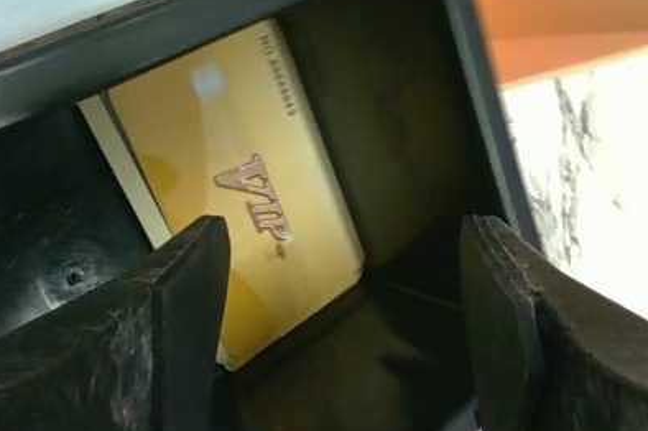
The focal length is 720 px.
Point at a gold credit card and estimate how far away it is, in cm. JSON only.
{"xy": [211, 120], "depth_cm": 19.7}
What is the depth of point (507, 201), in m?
0.172
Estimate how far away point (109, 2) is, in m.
0.111
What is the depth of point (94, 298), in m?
0.098
